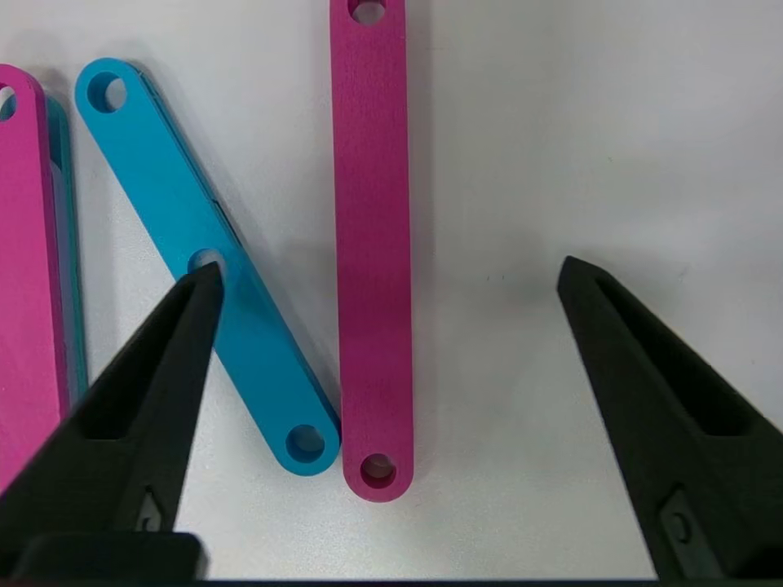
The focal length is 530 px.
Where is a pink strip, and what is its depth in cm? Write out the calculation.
Position in the image: (369, 51)
Edge pixels: (337, 251), (409, 249)
Apparent size = √((409 − 337)² + (251 − 249)²) = 72 px
Real size ≈ 1.7 cm
Distance = focal length × real size / apparent size = 530 × 1.7 / 72 = 12.5 cm
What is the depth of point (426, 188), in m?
0.13
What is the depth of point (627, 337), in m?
0.09
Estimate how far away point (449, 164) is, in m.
0.13
